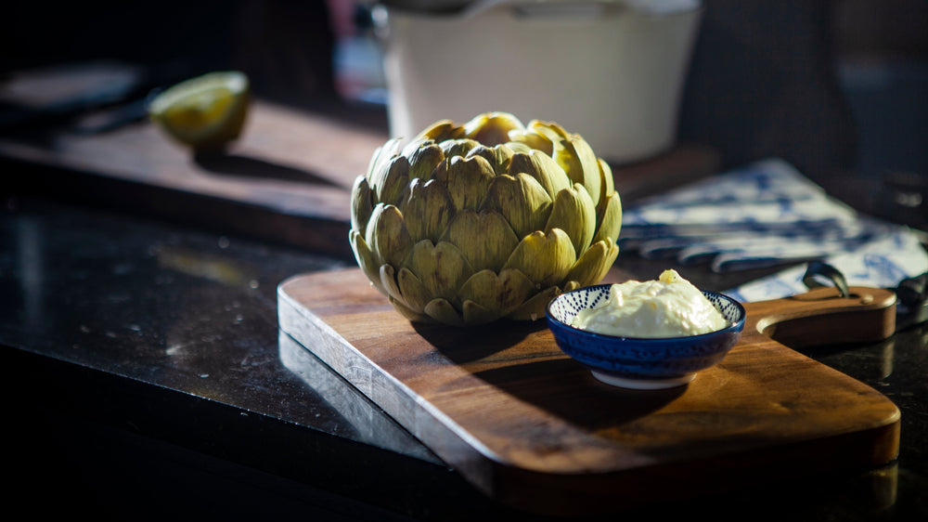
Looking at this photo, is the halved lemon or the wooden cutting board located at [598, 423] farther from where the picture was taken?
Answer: the halved lemon
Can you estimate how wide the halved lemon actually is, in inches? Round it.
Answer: 2 inches
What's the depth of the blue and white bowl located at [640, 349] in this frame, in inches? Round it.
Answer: 20 inches
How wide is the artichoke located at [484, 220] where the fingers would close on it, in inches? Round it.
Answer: 4 inches
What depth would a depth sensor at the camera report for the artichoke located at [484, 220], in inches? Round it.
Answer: 22 inches
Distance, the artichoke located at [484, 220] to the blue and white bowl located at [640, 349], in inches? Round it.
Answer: 4 inches
